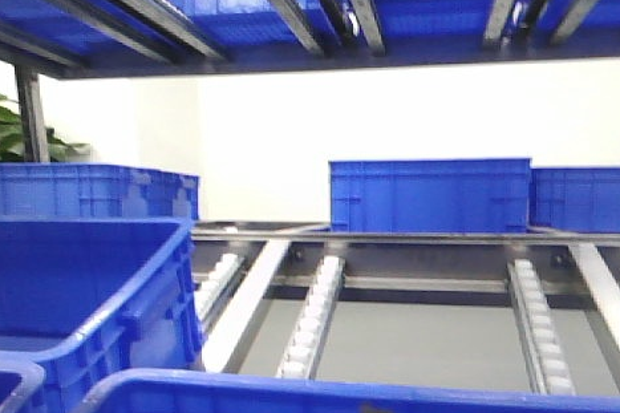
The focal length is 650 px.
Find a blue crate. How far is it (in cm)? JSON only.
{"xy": [376, 194], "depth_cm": 147.3}
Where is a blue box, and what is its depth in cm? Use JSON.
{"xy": [576, 199], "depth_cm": 171.2}
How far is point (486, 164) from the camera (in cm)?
141.0
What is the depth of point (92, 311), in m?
0.847
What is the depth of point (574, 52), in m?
1.907
